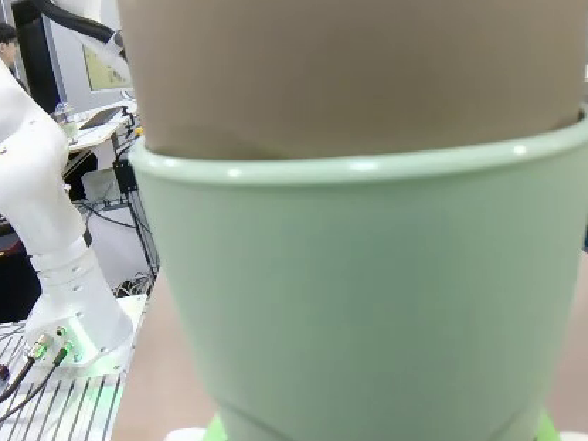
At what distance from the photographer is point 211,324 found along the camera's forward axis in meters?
0.074

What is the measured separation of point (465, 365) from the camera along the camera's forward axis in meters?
0.067

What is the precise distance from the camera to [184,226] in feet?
0.225

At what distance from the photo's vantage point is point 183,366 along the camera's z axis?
568 mm

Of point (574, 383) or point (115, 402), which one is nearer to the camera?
point (574, 383)

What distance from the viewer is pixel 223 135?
0.064 meters

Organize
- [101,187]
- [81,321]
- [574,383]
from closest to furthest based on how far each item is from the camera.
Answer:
1. [574,383]
2. [81,321]
3. [101,187]

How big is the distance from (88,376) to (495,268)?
864 mm

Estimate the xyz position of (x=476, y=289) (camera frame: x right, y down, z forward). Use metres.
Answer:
(0.023, 0.009, 0.062)

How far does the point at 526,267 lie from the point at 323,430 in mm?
39

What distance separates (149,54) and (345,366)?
5.0cm

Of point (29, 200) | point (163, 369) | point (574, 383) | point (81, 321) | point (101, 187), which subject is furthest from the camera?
point (101, 187)

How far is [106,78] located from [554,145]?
3448mm

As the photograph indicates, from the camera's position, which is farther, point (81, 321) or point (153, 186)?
point (81, 321)

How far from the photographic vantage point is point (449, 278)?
0.061 m

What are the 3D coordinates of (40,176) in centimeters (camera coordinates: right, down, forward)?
(-37.1, -6.4, 68.4)

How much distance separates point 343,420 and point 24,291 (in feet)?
7.741

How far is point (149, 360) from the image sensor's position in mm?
588

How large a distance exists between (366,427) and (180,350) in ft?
1.837

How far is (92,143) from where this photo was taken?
7.407ft

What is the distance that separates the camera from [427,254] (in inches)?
2.33

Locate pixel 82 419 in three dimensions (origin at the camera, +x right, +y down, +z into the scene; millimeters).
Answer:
(-331, 300, 703)

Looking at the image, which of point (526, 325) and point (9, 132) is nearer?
point (526, 325)
